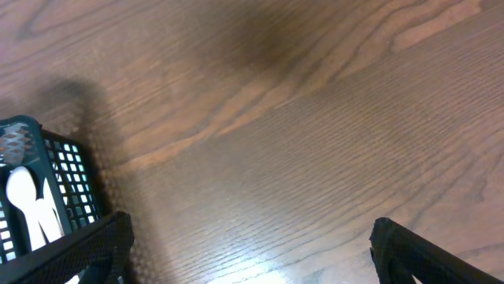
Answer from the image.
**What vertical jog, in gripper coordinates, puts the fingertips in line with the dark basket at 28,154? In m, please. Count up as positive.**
-0.070

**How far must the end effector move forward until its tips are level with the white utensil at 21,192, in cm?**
17.9

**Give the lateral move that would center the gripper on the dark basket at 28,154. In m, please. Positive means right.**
-0.268

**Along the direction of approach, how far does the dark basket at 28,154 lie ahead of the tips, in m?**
0.197

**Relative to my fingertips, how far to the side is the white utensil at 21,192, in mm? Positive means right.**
-278

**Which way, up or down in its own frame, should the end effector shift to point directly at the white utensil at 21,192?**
down

